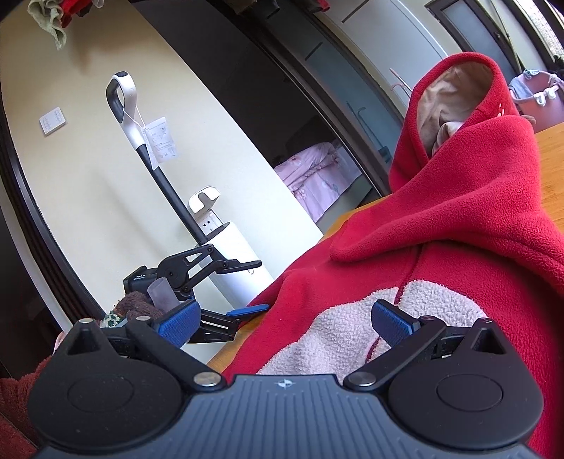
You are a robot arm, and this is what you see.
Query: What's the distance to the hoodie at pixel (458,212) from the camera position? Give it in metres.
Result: 0.18 m.
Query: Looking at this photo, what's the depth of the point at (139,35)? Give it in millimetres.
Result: 796 mm.
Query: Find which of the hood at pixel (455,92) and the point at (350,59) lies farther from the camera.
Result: The point at (350,59).
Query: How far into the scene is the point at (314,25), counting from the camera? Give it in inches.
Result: 74 in.
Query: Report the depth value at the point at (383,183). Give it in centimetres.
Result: 164 cm.
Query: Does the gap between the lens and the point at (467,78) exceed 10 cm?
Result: Yes.
